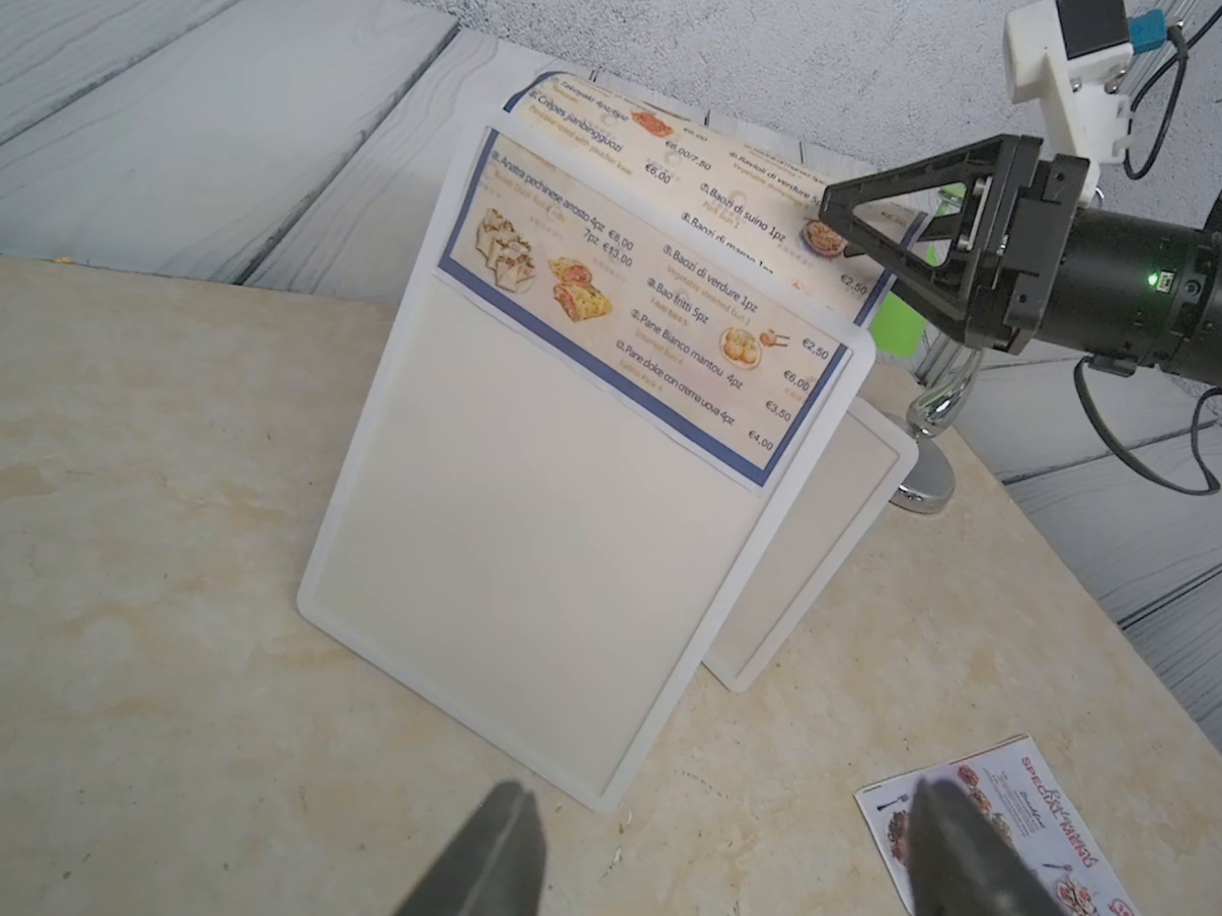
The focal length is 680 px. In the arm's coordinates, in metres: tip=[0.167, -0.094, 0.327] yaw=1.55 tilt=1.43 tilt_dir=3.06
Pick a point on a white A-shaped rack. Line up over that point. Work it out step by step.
White A-shaped rack: pixel (529, 531)
Going straight down, the gripper lands: below the image
Offset right in the image: about -0.024 m
Offset up in the image: about 0.212 m
Image right, in the arm's axes = (cos(yaw), sin(yaw)) = (cos(1.55), sin(1.55)) = (0.021, 1.000)
Image up, in the arm's axes = (-sin(yaw), cos(yaw)) = (-1.000, 0.021)
Move = offset right * image right + offset up * image up = -0.024 * (0.021, 1.000) + 0.212 * (-1.000, 0.021) = (-0.213, -0.020) m
Goal = tip + move = (0.167, -0.094) + (-0.213, -0.020) = (-0.046, -0.114) m
Distance to move = sqrt((-0.213)^2 + (-0.020)^2) = 0.214 m
Lined up before the move (within 0.02 m)? 0.214 >= 0.02, so no
